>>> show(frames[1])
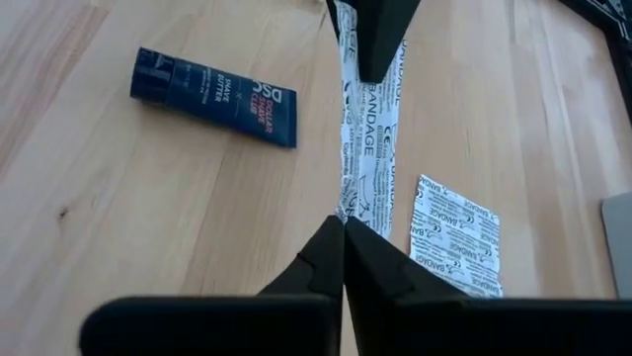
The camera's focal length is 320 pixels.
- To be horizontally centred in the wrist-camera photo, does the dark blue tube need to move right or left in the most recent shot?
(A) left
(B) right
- B
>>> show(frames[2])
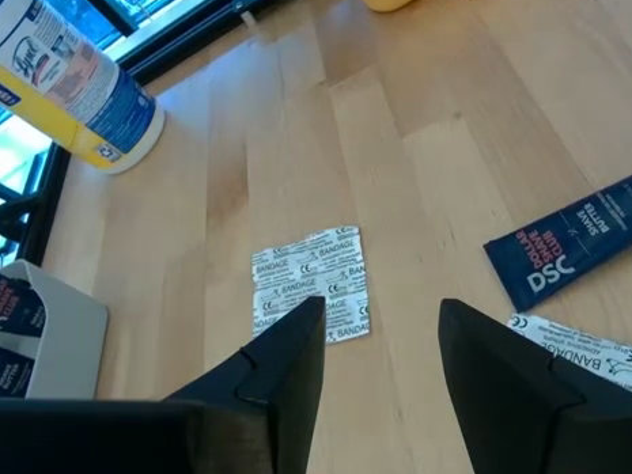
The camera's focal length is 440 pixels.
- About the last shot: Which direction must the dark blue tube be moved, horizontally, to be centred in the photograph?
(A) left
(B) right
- A
